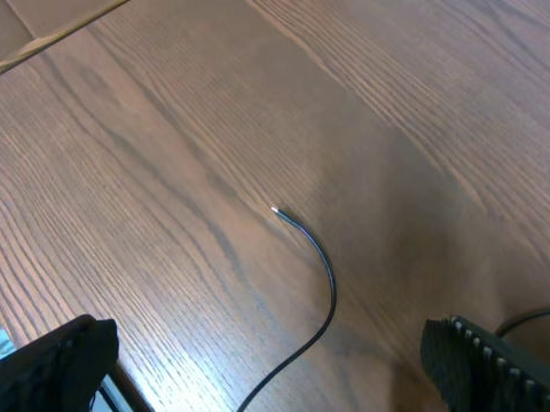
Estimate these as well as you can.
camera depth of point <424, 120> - 44.0 cm
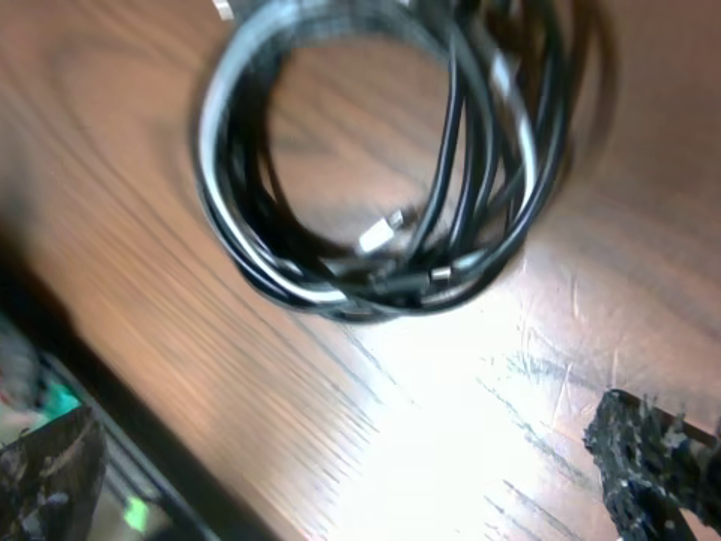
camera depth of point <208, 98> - 21.1 cm
